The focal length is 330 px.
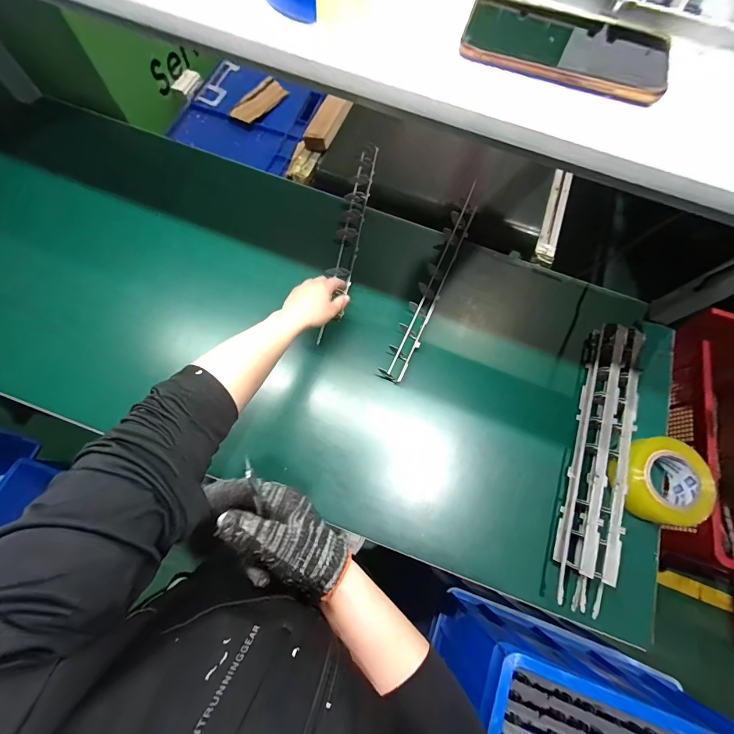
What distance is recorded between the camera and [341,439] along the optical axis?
57.2cm

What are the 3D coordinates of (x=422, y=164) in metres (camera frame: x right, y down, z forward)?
(0.127, -0.464, 0.750)

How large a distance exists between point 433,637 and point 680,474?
558mm

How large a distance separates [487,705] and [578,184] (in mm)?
2169

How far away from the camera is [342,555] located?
0.293 metres

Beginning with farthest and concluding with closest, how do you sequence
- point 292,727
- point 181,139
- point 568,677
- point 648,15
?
point 181,139 → point 568,677 → point 648,15 → point 292,727

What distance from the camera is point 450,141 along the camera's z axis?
77.2 cm

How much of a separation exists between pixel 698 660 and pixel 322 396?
180.4 cm

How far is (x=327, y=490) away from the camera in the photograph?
54.1 centimetres

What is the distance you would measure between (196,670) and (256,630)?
1.58 inches

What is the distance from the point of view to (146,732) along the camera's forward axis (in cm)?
16.0

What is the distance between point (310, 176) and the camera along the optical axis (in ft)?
2.386

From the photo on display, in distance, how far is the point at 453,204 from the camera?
2.302 ft

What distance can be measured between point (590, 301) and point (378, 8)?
59.3 cm

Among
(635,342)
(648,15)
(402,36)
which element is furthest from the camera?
(635,342)

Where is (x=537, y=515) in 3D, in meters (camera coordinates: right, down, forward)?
(0.274, 0.238, 0.526)

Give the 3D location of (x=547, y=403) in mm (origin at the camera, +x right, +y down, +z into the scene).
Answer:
(318, 65, 577)

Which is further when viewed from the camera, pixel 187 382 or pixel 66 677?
pixel 187 382

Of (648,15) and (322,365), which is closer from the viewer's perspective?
(648,15)

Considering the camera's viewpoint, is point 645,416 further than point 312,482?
Yes

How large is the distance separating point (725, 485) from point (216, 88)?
2.187 metres

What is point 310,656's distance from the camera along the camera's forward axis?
0.221 meters

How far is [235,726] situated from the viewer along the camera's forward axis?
0.559 feet
